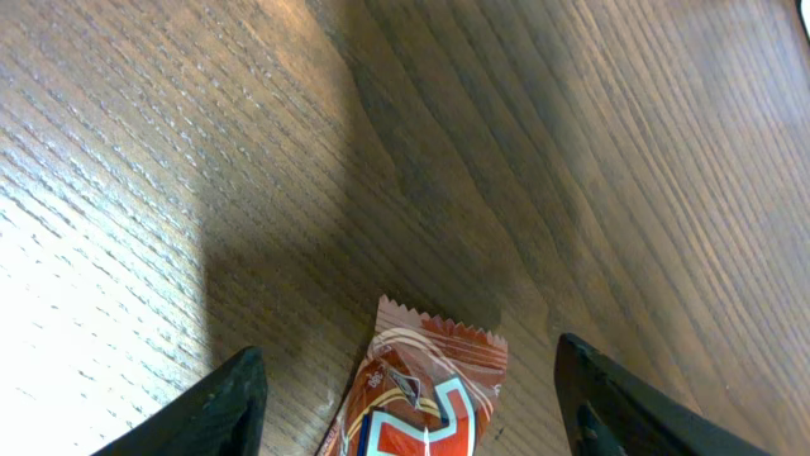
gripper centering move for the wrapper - 0.5 cm right; 1.5 cm down
